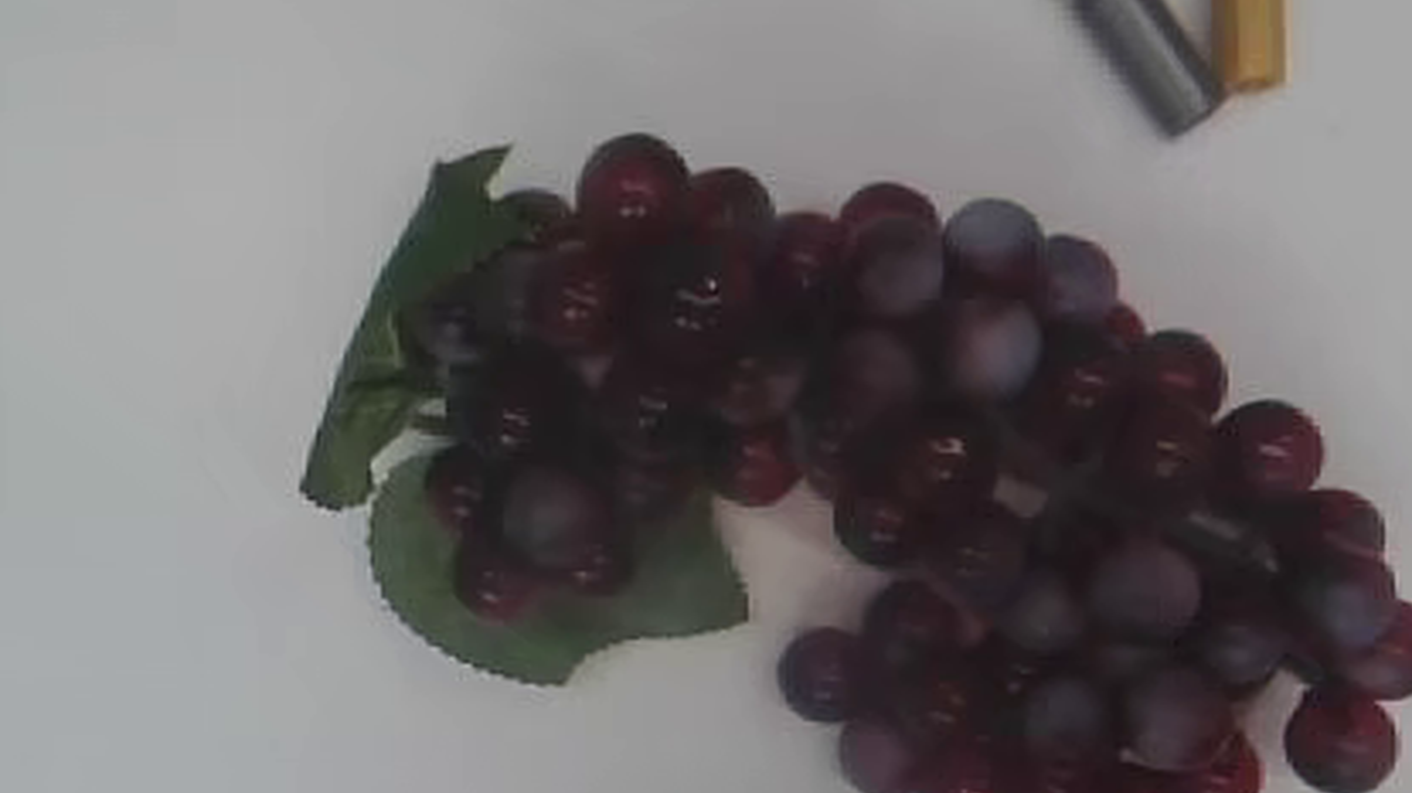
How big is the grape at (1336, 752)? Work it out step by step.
Real size ≈ 1.7 cm
Edge pixels: (1320, 786), (1364, 698)
Apparent size = √((1364 − 1320)² + (786 − 698)²) = 98 px
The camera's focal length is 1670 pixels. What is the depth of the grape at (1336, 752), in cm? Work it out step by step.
Distance = focal length × real size / apparent size = 1670 × 1.7 / 98 = 29.0 cm
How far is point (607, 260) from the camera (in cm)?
26.9
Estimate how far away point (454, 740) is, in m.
0.341
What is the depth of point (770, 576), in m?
0.332
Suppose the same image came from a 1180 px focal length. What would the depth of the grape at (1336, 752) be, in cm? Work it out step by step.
Distance = focal length × real size / apparent size = 1180 × 1.7 / 98 = 20.5 cm
